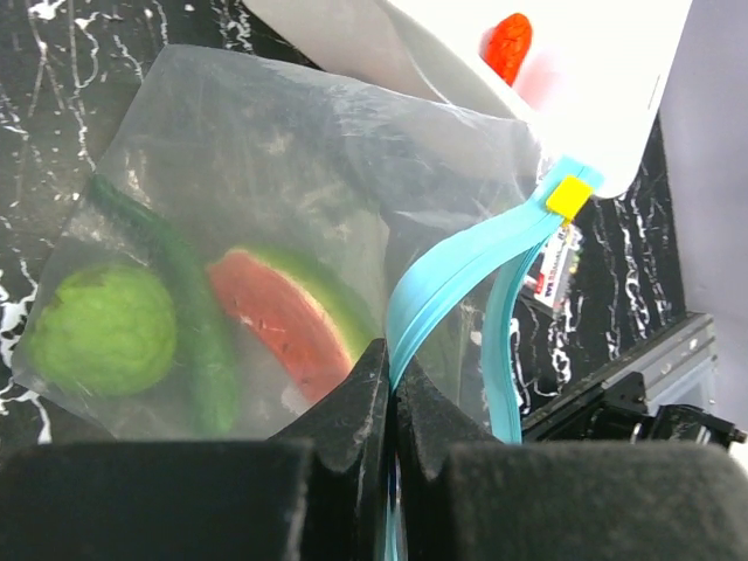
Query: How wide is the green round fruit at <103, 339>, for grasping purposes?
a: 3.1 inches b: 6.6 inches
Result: a
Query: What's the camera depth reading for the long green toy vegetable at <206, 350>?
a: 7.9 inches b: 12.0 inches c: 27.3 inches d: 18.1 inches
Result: b
